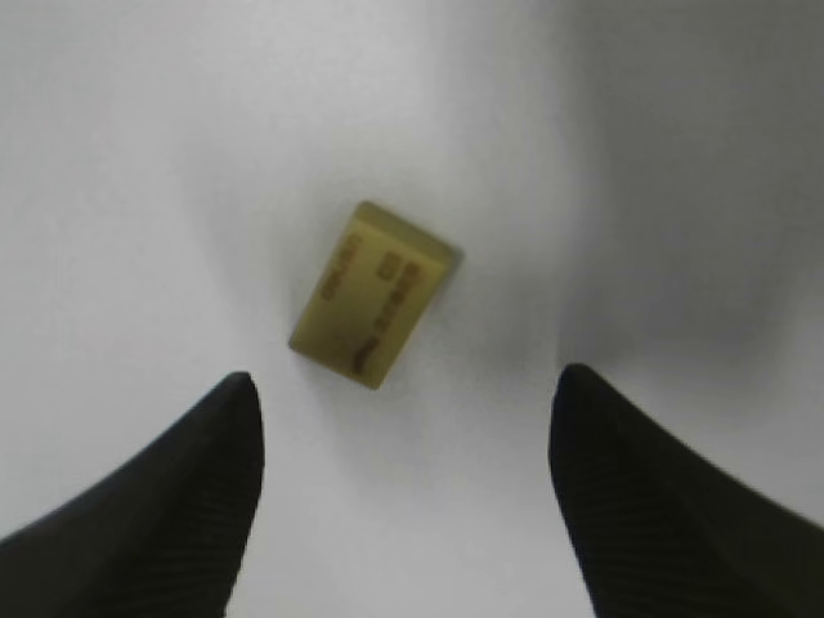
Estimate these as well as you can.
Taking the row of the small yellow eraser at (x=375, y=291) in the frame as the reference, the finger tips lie below it.
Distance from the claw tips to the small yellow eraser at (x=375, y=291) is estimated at 25 millimeters.
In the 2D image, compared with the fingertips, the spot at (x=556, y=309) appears higher.
